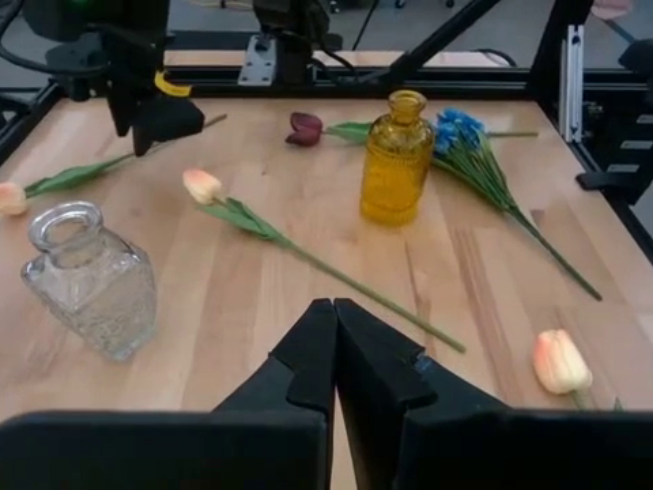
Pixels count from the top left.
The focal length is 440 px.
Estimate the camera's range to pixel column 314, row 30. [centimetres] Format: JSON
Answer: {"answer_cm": 61.0}
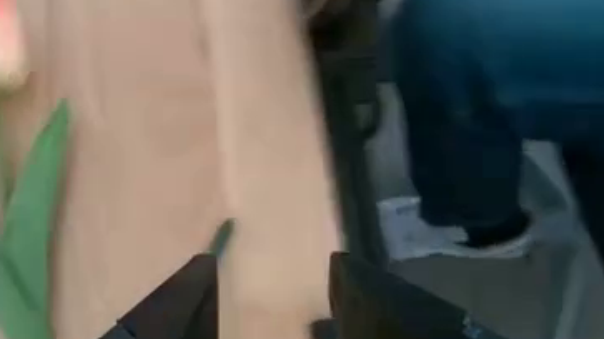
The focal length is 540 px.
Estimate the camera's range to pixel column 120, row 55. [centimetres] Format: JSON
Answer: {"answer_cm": 22.0}
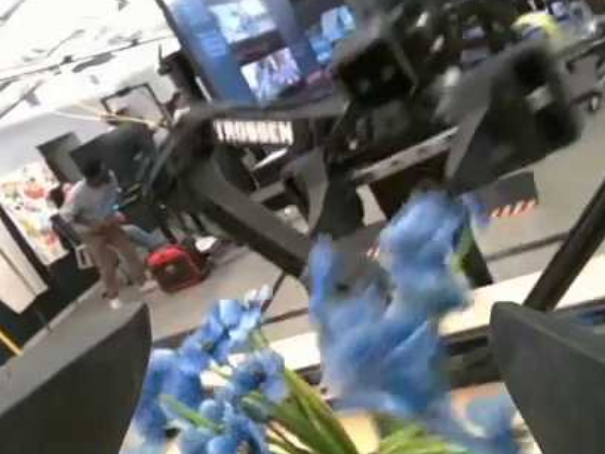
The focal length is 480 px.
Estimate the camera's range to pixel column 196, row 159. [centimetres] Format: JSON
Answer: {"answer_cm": 54.9}
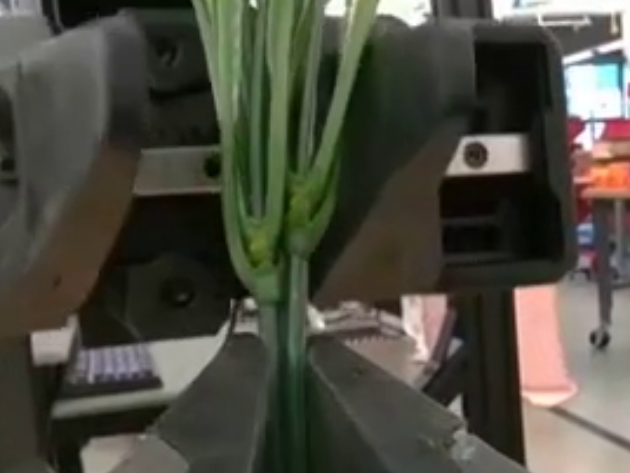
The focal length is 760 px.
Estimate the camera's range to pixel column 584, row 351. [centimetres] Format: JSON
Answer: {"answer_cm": 493.8}
